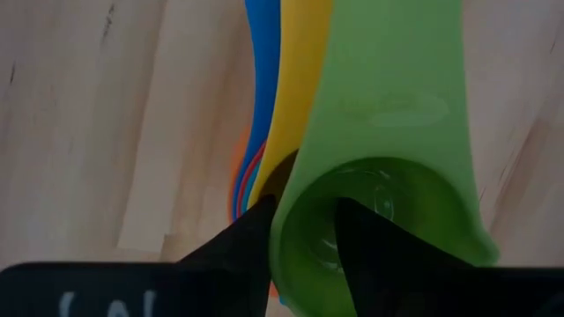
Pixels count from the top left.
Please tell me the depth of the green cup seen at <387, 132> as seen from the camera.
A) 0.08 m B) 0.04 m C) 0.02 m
A
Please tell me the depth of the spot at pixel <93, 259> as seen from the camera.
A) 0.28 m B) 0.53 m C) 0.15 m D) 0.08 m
C
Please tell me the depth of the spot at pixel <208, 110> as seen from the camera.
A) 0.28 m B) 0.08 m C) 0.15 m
C
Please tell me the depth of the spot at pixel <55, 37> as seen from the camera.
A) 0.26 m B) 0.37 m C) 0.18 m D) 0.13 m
D
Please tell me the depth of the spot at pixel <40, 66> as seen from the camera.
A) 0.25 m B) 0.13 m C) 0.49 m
B
